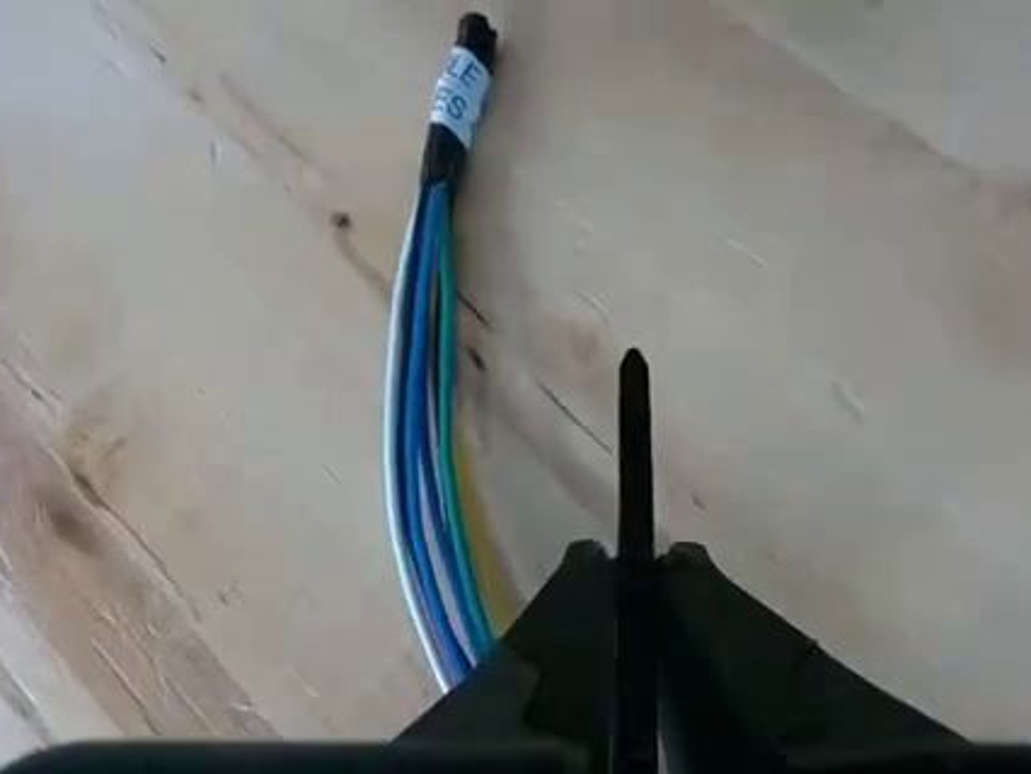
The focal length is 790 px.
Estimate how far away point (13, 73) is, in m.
0.21
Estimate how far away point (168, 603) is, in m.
0.18
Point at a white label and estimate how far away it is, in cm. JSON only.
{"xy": [465, 76], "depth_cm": 16.6}
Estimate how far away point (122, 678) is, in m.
0.18
